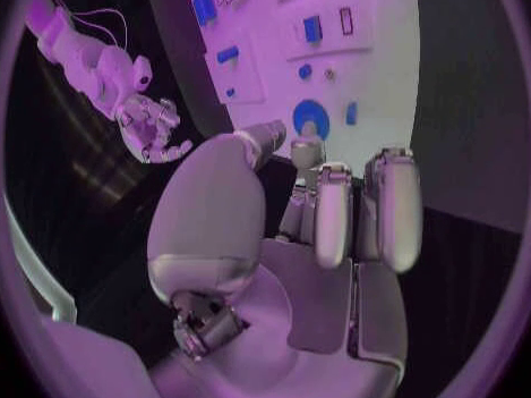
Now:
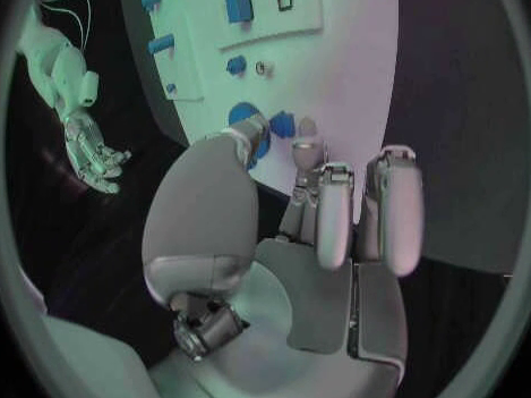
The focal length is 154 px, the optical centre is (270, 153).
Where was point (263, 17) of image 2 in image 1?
[330, 38]
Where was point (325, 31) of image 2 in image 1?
[373, 50]
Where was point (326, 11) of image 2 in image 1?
[374, 36]
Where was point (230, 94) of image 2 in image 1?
[295, 95]
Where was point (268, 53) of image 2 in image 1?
[333, 64]
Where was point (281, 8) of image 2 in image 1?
[344, 33]
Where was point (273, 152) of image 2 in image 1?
[332, 139]
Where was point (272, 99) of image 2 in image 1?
[335, 97]
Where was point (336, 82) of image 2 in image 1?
[381, 83]
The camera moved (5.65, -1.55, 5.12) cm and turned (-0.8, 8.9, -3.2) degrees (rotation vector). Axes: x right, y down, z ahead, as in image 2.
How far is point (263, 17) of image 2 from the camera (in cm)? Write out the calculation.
Same point in image 1: (330, 38)
Lens distortion: too large to triangulate
Depth by eye: about 10.7 cm
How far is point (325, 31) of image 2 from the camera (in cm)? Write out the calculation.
Same point in image 1: (373, 50)
Lens distortion: too large to triangulate
Depth by eye: about 9.6 cm
